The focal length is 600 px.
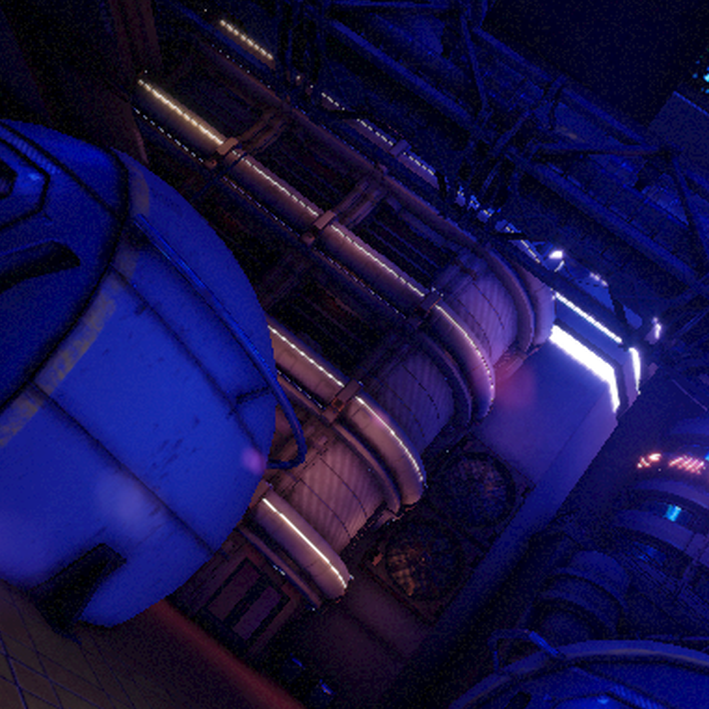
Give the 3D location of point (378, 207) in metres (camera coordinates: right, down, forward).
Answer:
(0.90, -5.72, 25.21)

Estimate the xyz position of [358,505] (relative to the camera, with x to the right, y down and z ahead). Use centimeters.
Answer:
(10, 549, 2083)

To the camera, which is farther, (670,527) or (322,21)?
(670,527)

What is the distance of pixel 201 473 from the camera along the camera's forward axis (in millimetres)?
7219

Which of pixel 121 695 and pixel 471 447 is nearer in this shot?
pixel 121 695

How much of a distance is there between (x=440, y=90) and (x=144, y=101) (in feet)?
53.3

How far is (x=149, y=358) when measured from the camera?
6.61 meters

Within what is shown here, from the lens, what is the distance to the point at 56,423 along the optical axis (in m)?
5.91

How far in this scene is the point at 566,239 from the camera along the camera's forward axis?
1273cm

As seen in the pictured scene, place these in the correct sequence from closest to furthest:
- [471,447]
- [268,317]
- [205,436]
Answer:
[205,436], [268,317], [471,447]

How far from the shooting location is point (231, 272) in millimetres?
8464

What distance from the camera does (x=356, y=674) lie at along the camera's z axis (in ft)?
80.1

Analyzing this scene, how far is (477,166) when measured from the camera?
1301 cm

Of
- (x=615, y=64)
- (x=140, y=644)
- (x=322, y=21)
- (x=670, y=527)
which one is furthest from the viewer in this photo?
(x=615, y=64)

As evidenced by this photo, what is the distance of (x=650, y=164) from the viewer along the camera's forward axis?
1262 cm

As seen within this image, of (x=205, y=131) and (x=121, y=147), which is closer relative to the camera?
(x=121, y=147)

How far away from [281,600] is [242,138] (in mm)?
18124

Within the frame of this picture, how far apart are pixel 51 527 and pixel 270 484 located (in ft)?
42.0

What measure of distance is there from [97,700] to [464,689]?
71.3ft

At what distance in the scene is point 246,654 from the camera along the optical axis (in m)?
19.2

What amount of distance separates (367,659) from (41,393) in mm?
23296

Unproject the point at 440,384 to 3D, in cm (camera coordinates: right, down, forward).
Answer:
(318, 127, 2270)

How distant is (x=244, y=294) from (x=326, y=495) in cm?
1283
